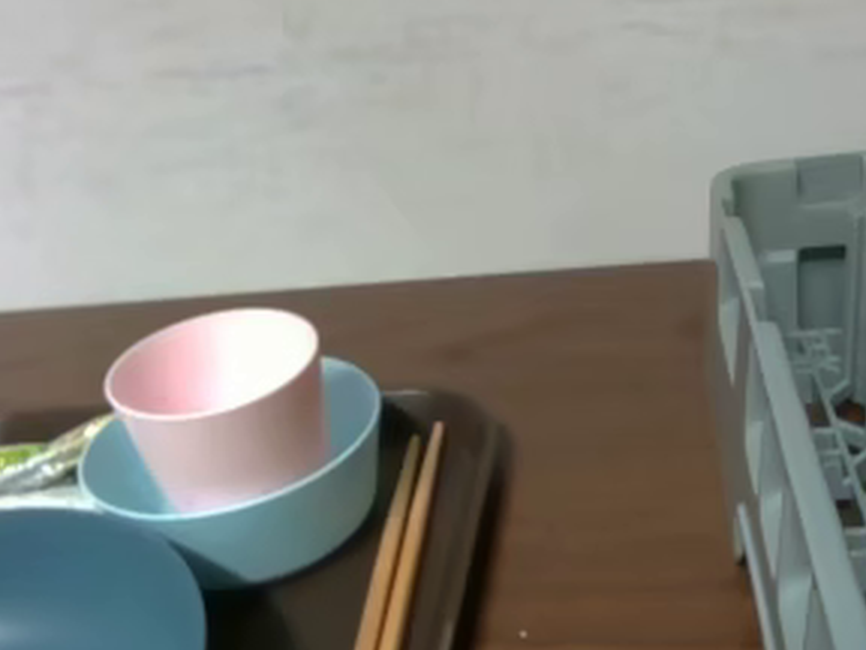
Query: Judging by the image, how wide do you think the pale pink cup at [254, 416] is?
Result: around 6.6 centimeters
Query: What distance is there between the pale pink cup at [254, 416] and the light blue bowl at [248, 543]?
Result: around 5.4 centimeters
